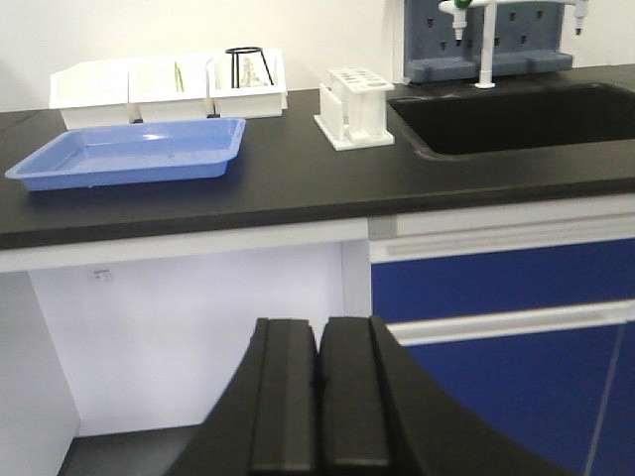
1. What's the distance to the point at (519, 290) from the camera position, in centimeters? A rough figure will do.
72 cm
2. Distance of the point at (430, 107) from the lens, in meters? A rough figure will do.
1.12 m
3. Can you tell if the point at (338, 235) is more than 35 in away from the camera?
no
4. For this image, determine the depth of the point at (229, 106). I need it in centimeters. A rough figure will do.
103 cm
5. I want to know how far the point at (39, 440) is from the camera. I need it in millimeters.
1034 mm
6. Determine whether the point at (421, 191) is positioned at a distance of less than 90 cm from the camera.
yes
